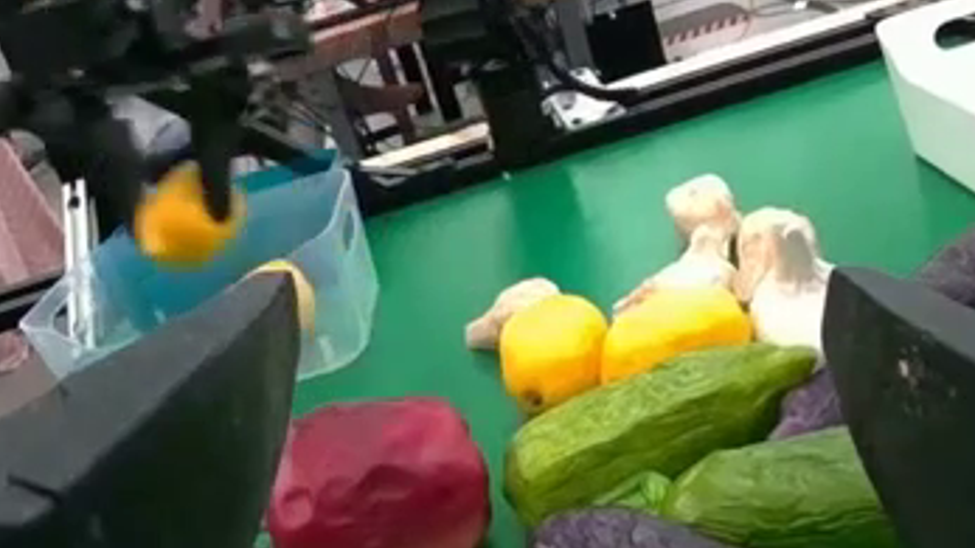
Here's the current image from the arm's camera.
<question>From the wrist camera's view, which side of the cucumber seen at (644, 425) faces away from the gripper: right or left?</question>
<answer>Right.</answer>
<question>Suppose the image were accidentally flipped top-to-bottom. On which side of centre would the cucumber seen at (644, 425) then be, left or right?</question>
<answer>Right.</answer>
